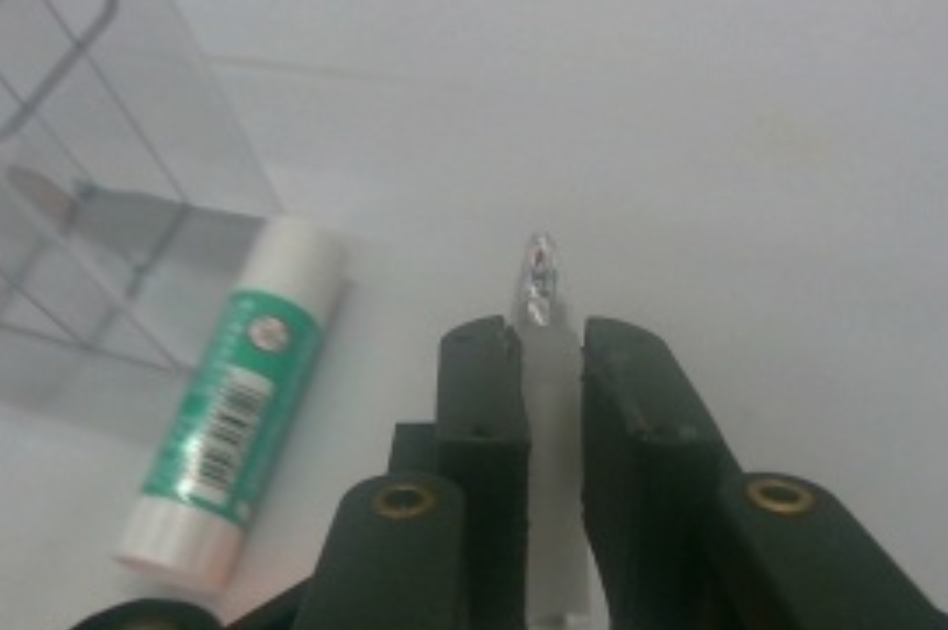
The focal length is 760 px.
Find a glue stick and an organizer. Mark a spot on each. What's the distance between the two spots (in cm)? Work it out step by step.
Glue stick: pixel (232, 397), depth ~ 17.8 cm
Organizer: pixel (15, 162), depth ~ 14.3 cm
Offset across the image ~ 5.4 cm
Depth offset = 17.8 - 14.3 = 3.5 cm
Total distance = sqrt(offset across the image**2 + depth offset**2) = sqrt(5.4**2 + 3.5**2) = 6.4 cm
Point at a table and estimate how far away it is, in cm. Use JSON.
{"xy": [886, 232], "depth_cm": 20.6}
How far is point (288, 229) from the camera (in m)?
0.20
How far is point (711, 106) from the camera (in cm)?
23.9
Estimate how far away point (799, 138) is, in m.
0.23
